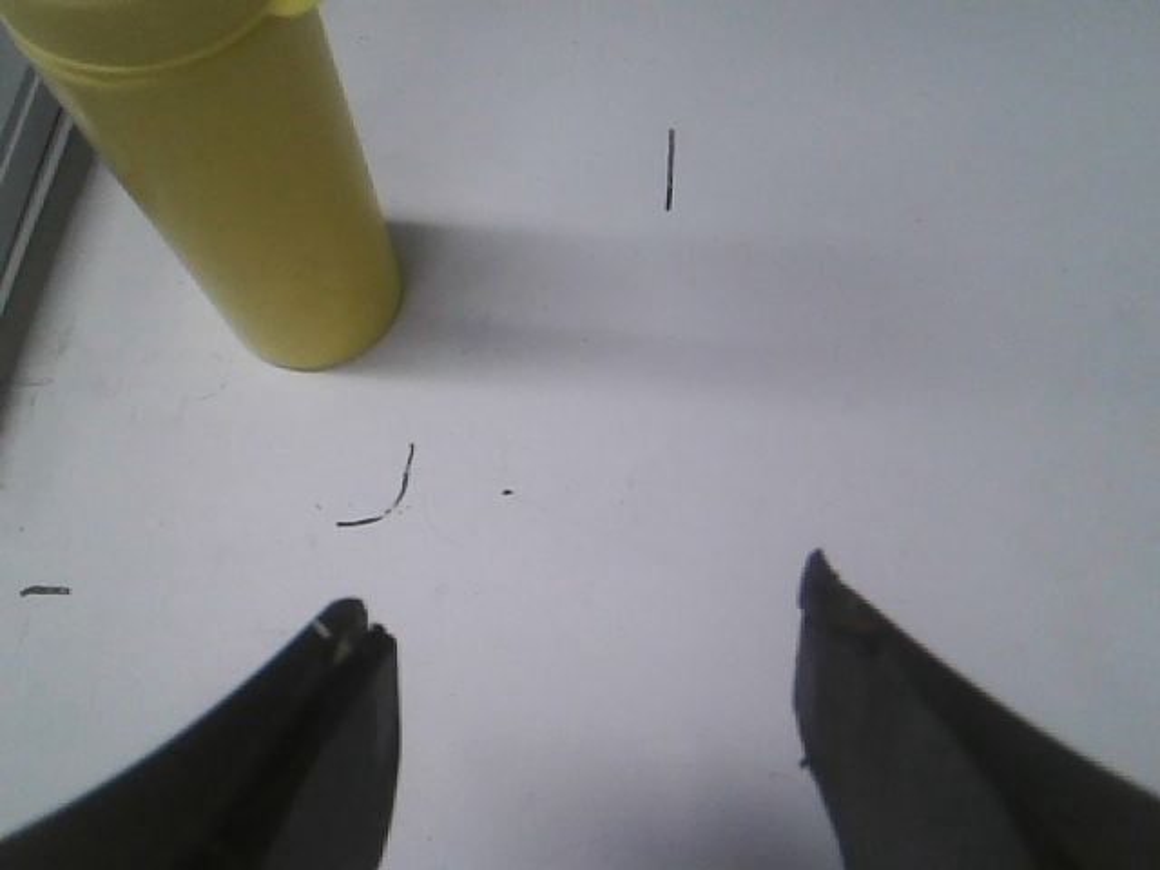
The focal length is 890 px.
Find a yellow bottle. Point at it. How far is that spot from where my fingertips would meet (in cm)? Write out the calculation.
Where the fingertips would meet: at (597, 658), depth ≈ 11.7 cm
Yellow bottle: at (238, 183), depth ≈ 22.0 cm
Ahead = object depth − fingertip depth = 22.0 − 11.7 = 10.3 cm
Right of the fingertips ≈ -8.5 cm
Down from the fingertips ≈ -8.8 cm
Total distance = √(ahead² + right² + down²) = √(10.3² + (-8.5)² + (-8.8)²) = 16.0 cm
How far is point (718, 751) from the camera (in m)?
0.271
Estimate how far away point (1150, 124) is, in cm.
36.5
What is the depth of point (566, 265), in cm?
33.4
